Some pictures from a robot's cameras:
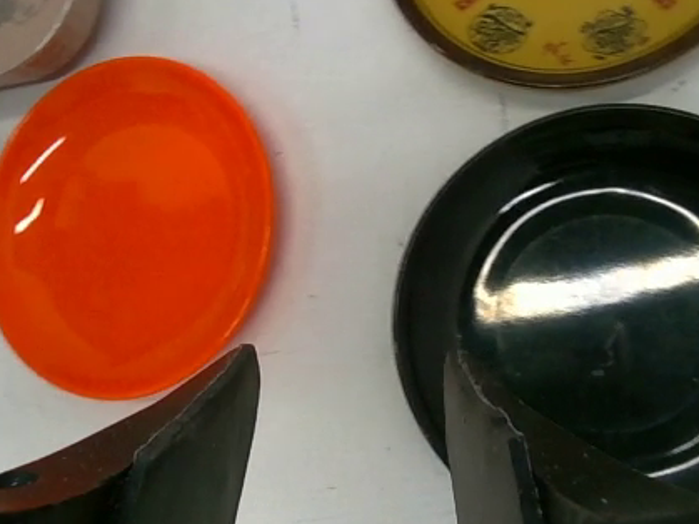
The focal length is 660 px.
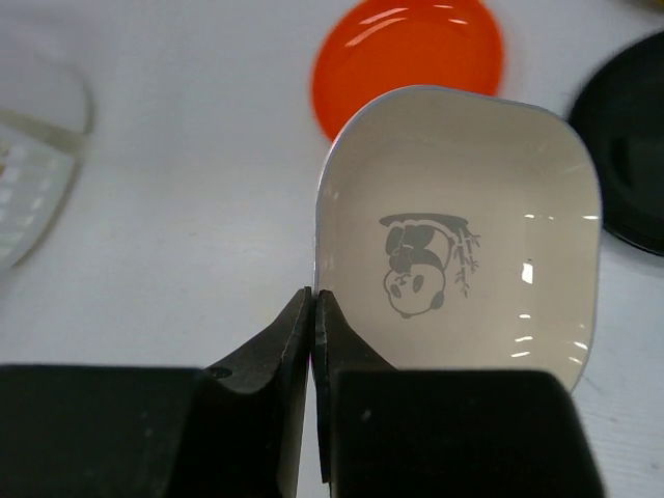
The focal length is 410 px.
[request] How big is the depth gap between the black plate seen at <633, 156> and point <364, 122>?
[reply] I'd say 3.9 inches.
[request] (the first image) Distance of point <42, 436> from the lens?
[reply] That's 12.1 inches.
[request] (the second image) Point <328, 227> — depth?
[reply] Close to 6.5 inches.
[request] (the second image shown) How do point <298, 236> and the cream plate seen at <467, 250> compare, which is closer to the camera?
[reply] The cream plate seen at <467, 250> is the nearer one.
